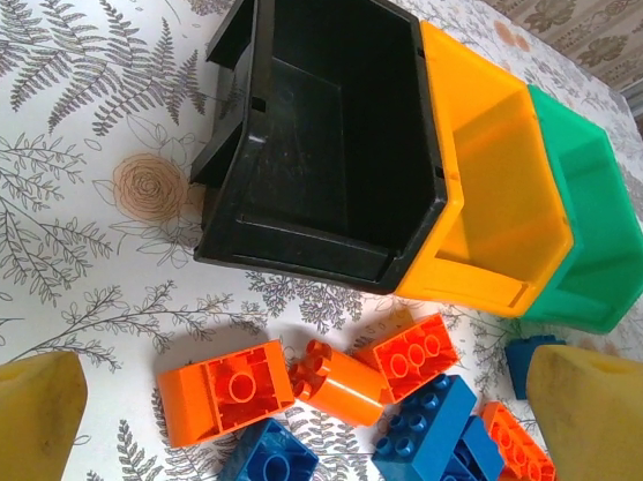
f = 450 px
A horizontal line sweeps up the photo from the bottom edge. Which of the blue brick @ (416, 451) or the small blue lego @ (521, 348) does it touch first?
the blue brick

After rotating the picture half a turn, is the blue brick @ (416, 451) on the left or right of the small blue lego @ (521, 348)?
right

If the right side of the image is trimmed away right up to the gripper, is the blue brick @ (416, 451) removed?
yes

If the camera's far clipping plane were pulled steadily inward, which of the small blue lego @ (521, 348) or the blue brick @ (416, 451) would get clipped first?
the small blue lego

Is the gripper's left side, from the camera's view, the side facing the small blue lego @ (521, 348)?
no

